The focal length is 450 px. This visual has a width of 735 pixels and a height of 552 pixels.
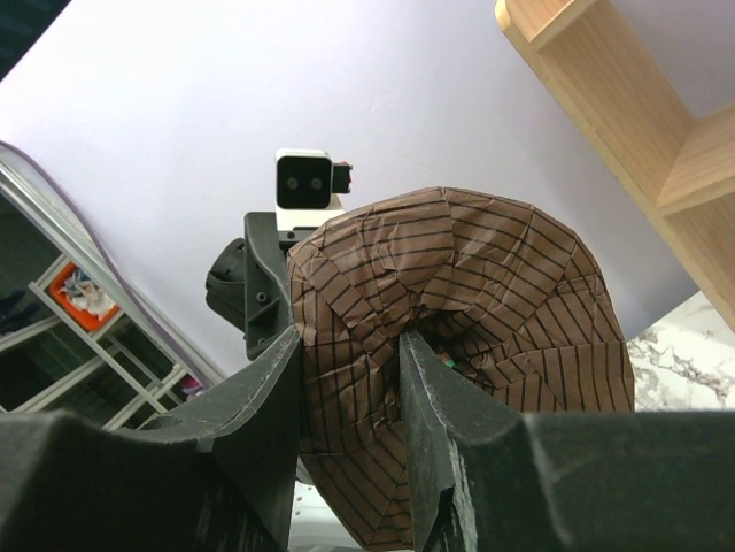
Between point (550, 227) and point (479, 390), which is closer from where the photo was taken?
point (479, 390)

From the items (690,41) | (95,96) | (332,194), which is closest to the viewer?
(332,194)

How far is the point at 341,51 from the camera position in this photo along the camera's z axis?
0.608 metres

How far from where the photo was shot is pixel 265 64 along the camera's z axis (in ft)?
2.030

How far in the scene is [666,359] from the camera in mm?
592

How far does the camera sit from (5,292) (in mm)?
2435

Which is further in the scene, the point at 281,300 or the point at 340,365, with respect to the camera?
the point at 281,300

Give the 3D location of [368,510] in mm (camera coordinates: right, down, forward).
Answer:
(-1, 71, 137)

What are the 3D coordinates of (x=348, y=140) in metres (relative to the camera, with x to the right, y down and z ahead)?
(-0.031, -0.196, 0.642)

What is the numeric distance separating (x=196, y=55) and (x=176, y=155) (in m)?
0.143

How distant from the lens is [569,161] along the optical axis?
2.072 ft

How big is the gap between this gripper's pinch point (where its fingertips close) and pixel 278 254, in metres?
0.142

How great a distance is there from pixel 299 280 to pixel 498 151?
1.864 ft

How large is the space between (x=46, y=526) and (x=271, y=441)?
0.058m

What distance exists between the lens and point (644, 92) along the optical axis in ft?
1.688

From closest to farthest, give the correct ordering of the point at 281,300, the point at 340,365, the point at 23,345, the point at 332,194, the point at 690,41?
the point at 340,365 < the point at 281,300 < the point at 332,194 < the point at 690,41 < the point at 23,345

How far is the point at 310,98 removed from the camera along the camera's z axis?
24.73 inches

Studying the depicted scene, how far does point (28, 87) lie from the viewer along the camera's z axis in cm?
65.1

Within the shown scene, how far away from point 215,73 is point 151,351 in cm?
227.7

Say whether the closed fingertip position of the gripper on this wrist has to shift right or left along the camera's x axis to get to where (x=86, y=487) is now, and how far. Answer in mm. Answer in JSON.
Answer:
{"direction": "left", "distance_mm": 18}

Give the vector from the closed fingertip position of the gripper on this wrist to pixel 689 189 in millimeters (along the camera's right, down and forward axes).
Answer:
(321, -108, 291)

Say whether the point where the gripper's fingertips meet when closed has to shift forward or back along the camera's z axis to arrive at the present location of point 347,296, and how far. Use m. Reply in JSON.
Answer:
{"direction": "back", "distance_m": 0.020}

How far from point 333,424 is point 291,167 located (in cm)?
24.1

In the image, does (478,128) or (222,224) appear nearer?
(478,128)

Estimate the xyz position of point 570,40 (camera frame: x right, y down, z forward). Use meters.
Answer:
(0.208, -0.248, 0.465)

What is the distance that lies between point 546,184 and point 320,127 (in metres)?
0.331

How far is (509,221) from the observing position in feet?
0.456
